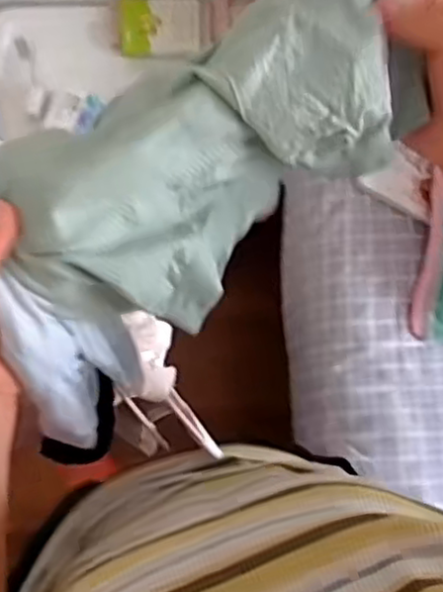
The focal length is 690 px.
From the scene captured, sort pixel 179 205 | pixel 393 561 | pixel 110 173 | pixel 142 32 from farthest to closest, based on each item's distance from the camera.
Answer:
pixel 142 32, pixel 179 205, pixel 110 173, pixel 393 561

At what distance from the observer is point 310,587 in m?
0.274

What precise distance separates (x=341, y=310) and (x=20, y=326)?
30.37 inches

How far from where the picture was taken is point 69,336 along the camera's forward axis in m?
0.375

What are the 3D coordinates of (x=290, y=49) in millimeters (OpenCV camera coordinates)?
(37, -131, 374)

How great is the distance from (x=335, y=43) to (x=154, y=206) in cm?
13.2

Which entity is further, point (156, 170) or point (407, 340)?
point (407, 340)

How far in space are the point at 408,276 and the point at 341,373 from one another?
184mm

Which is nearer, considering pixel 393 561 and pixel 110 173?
pixel 393 561

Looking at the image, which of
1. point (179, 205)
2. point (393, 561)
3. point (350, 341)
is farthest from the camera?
point (350, 341)

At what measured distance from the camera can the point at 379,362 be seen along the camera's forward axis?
104.9cm

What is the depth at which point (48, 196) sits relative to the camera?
0.333 meters

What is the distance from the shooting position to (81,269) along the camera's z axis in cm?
34.7

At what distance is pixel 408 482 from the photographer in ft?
3.373

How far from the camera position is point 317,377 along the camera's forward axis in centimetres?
106.1

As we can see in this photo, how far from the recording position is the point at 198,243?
1.267ft

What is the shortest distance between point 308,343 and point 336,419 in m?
0.123

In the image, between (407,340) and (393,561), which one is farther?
(407,340)

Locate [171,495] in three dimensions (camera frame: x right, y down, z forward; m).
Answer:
(-0.034, 0.136, 0.464)

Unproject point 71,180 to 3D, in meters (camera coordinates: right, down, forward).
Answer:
(-0.074, -0.056, 0.335)

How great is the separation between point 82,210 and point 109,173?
2.3 cm

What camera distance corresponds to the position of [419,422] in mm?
1050

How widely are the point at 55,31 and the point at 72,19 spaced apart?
43mm
